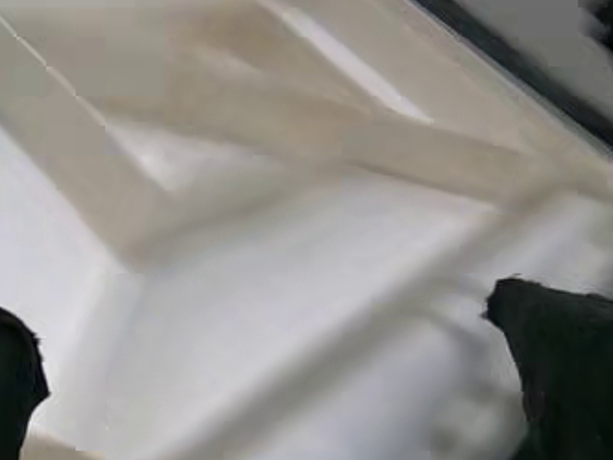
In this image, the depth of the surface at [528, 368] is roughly 9.9 cm.
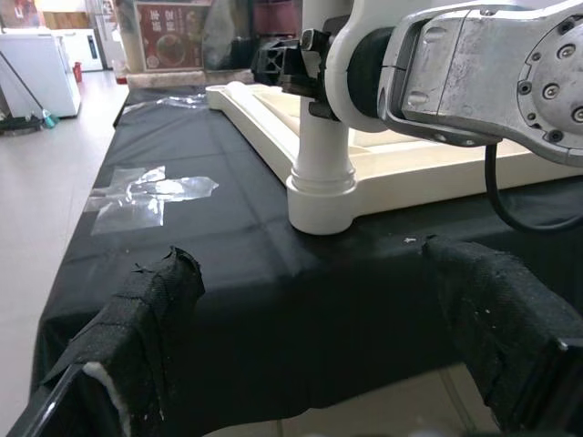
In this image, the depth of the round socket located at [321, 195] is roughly 29.8 cm.
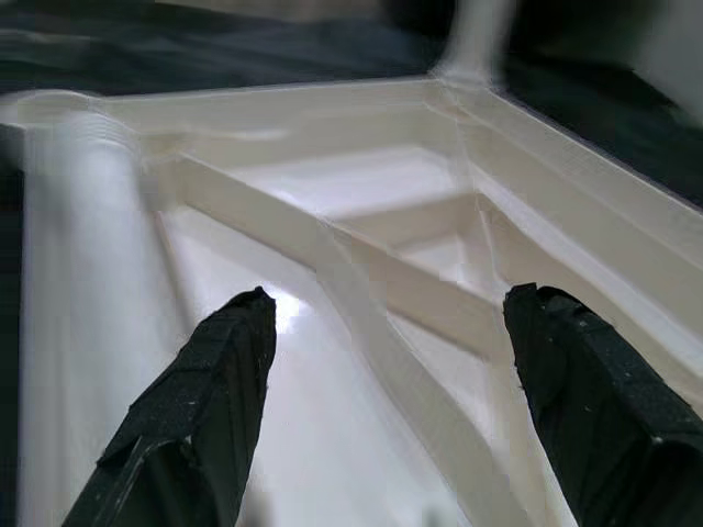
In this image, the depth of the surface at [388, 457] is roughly 15.0 cm.
